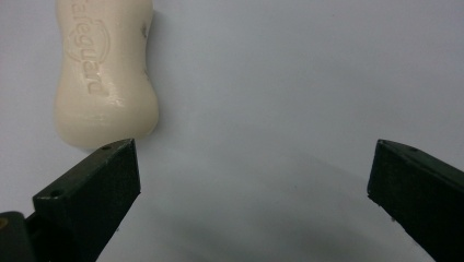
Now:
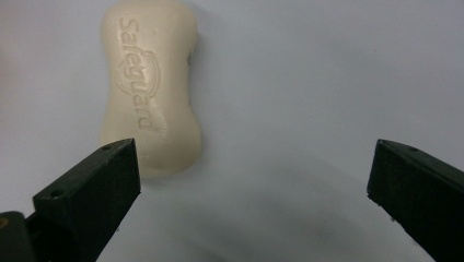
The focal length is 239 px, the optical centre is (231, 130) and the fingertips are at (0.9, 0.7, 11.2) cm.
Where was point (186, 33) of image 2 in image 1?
[140, 5]
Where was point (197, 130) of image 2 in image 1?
[153, 97]
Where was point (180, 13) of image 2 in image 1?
out of view
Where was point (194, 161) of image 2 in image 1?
[150, 127]
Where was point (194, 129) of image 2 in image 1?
[149, 95]
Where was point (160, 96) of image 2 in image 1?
[110, 62]
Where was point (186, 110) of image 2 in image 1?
[140, 77]
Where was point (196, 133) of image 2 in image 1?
[152, 100]
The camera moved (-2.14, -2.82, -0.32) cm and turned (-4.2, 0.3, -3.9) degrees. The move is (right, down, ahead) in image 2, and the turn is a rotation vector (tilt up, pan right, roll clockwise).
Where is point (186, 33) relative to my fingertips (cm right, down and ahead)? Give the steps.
Same point in image 1: (140, 5)
Lens distortion: small
Corrected for the turn = (140, 5) rotated by (4.2, -0.3, 3.9) degrees = (144, -25)
Parallax in y = -25 - 33 = -58 px
Pixels from centre = -25 - 130 = -155 px
Depth = (focal length * move down - pixels from centre * move ahead) / parallax = (239 * (-2.82) - (-155) * (-0.32)) / (-58) = (-673.98 - 49.6) / (-58) = -723.58 / (-58) = 12.5 cm
Right of the camera = (x - centre x) * depth / focal length = (186 - 231) * 12.5 / 239 = -2.4 cm
Down from the camera = (y - centre y) * depth / focal length = (33 - 130) * 12.5 / 239 = -5.1 cm
From the fingertips = (right, down, depth) - fingertips = (-2.4, -5.1, 12.5) - (0.9, 0.7, 11.2) = (-3.3, -5.8, 1.3) cm
Between the fingers? no
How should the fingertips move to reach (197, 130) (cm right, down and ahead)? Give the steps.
Same point in image 1: (153, 97)
Lens distortion: small
Corrected for the turn = (153, 97) rotated by (4.2, -0.3, 3.9) degrees = (154, 73)
Parallax in y = 73 - 130 = -57 px
Pixels from centre = 73 - 130 = -57 px
Depth = (focal length * move down - pixels from centre * move ahead) / parallax = (239 * (-2.82) - (-57) * (-0.32)) / (-57) = (-673.98 - 18.24) / (-57) = -692.22 / (-57) = 12.1 cm
Right of the camera = (x - centre x) * depth / focal length = (197 - 231) * 12.1 / 239 = -1.7 cm
Down from the camera = (y - centre y) * depth / focal length = (130 - 130) * 12.1 / 239 = 0.0 cm
From the fingertips = (right, down, depth) - fingertips = (-1.7, 0.0, 12.1) - (0.9, 0.7, 11.2) = (-2.6, -0.7, 0.9) cm
Between the fingers? maybe
